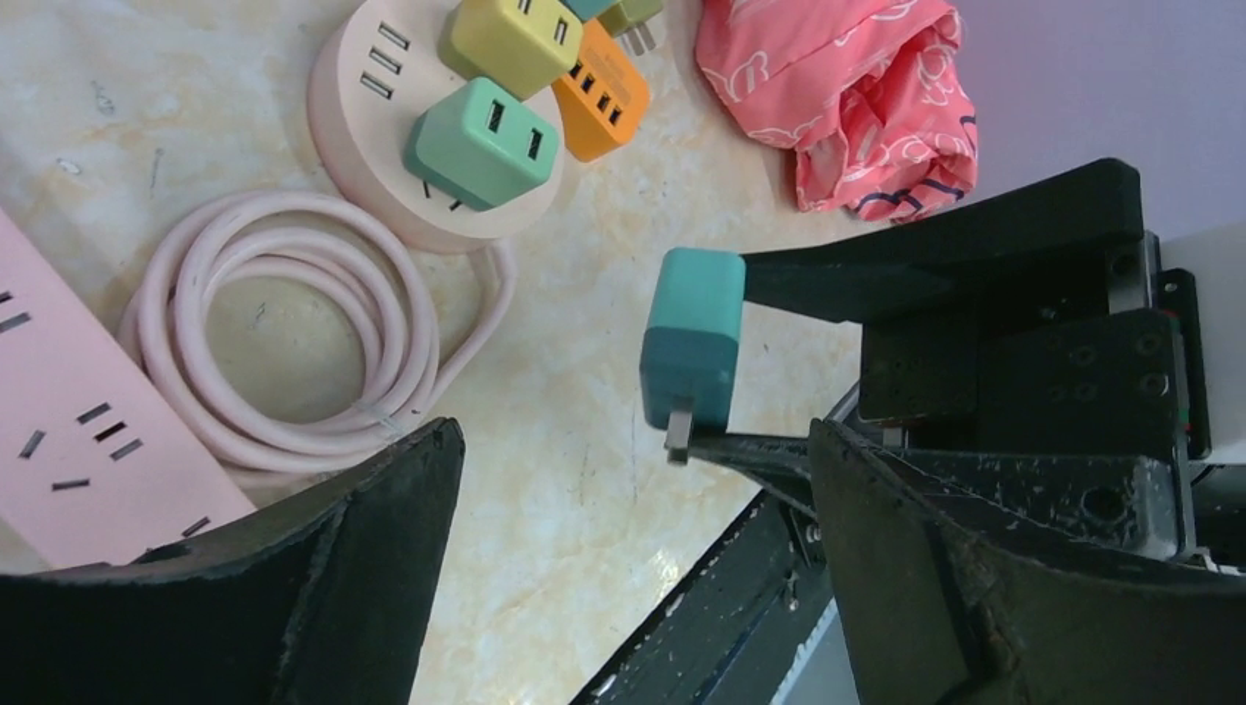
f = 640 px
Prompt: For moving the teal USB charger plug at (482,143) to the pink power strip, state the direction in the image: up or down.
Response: down

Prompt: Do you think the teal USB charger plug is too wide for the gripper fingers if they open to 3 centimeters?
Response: yes

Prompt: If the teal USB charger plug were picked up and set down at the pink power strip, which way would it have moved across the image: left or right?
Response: left

